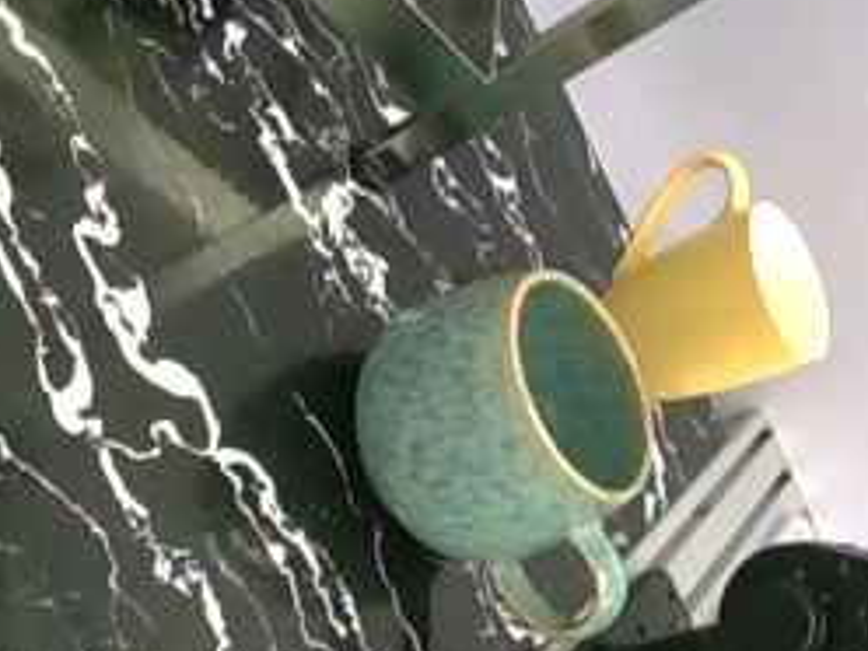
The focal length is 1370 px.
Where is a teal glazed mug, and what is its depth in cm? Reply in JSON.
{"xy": [502, 400], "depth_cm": 48.0}
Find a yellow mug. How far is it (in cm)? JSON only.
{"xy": [719, 309], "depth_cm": 65.1}
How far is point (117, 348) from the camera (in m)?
0.453
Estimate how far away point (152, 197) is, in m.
0.485
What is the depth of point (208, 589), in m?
0.453
